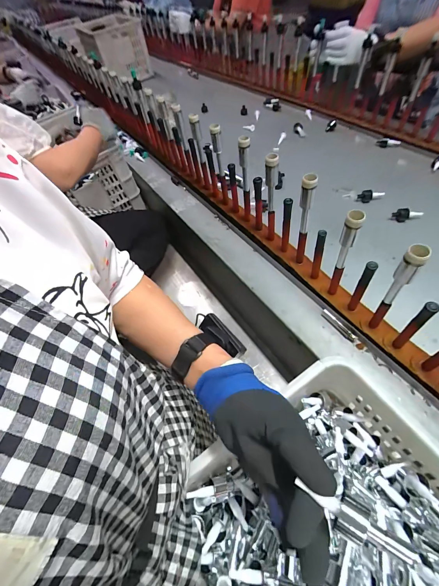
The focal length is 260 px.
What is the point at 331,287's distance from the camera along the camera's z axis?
1.847 ft

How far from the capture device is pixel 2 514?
109 millimetres

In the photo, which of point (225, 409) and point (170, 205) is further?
point (170, 205)

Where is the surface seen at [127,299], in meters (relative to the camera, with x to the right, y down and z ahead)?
(-0.119, 0.008, 0.342)

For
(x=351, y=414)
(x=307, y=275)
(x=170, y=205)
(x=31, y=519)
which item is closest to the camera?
(x=31, y=519)

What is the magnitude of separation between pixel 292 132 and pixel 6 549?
50.41 inches

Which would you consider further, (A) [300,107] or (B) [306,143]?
(A) [300,107]

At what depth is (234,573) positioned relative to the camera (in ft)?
1.020

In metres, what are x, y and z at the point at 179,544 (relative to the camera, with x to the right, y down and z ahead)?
(-0.044, 0.280, 0.296)

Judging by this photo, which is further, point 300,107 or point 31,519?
point 300,107

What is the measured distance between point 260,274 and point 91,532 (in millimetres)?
562

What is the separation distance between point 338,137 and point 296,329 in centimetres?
91.1

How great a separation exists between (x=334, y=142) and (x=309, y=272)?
744mm

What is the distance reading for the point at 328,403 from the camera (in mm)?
456

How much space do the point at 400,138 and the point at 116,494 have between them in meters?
1.214

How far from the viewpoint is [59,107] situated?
4.338ft

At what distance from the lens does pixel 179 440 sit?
1.025 feet

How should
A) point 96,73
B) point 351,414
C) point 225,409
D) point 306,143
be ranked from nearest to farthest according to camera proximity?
1. point 225,409
2. point 351,414
3. point 306,143
4. point 96,73

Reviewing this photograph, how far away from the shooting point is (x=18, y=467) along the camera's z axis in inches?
4.52

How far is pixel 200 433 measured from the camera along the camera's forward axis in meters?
0.436

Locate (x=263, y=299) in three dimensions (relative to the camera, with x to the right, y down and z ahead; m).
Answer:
(0.102, 0.015, 0.613)

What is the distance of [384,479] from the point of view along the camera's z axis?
0.369m

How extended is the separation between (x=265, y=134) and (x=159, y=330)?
3.896 feet
